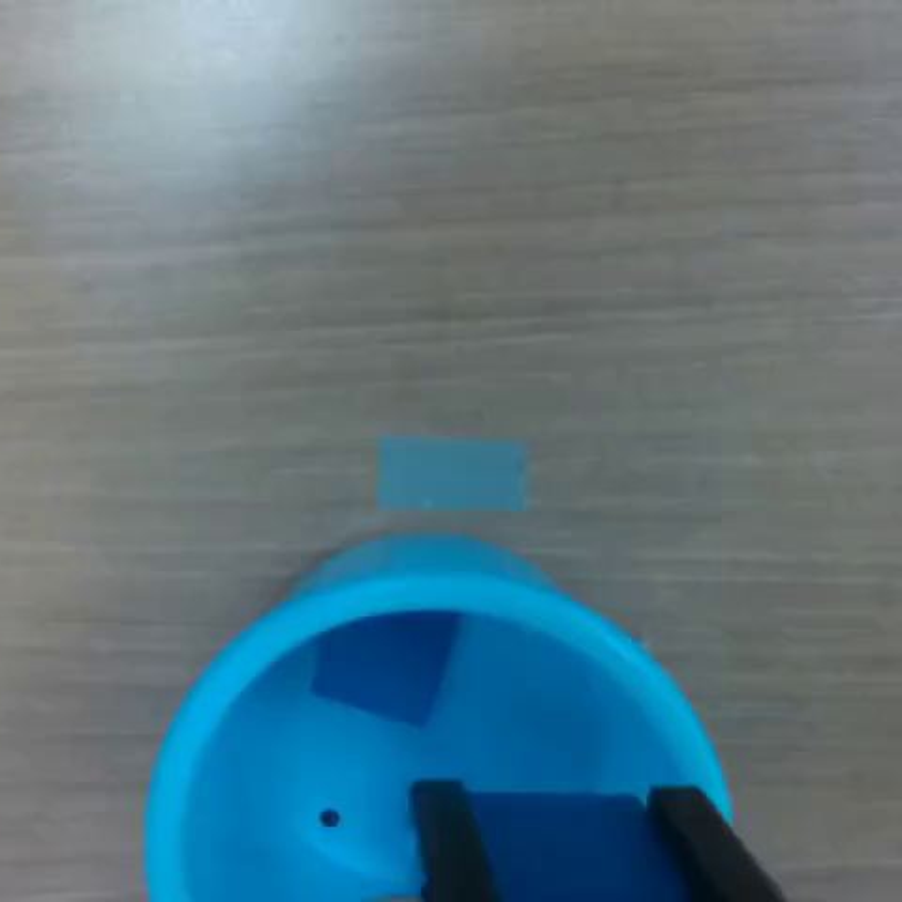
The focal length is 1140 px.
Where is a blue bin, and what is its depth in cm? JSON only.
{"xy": [425, 658], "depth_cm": 23.6}
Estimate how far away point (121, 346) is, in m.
0.263
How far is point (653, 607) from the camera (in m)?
0.263
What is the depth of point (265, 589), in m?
0.269
